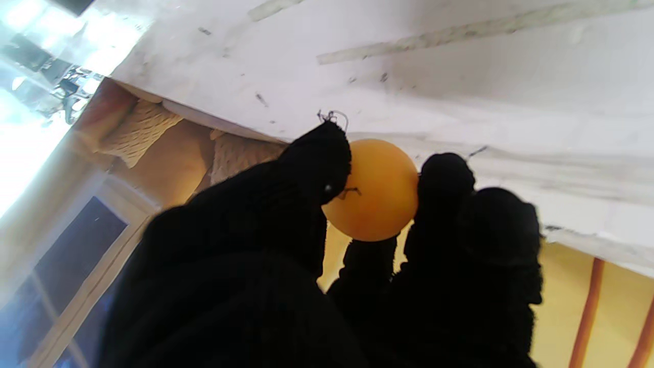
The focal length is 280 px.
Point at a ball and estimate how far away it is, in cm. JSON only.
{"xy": [371, 211], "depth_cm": 11.0}
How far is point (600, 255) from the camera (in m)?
0.290
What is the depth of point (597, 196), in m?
0.205
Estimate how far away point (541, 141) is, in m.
0.181
